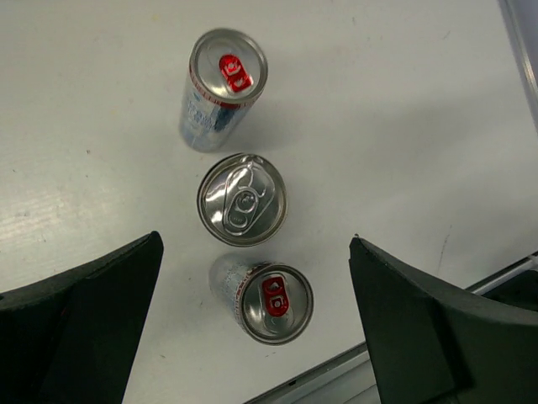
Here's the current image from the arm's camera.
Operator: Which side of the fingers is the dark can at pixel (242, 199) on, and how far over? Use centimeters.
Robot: Left 1.0 cm
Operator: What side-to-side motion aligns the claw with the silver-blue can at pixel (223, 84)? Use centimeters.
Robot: Left 2.5 cm
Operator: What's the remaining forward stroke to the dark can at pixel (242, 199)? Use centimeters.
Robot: 4.4 cm
